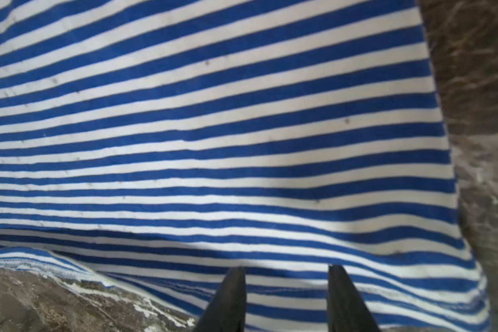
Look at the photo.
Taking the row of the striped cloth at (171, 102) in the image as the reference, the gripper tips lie below it.
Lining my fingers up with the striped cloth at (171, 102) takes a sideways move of 4.9 centimetres to the left.
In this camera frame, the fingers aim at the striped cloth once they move up.
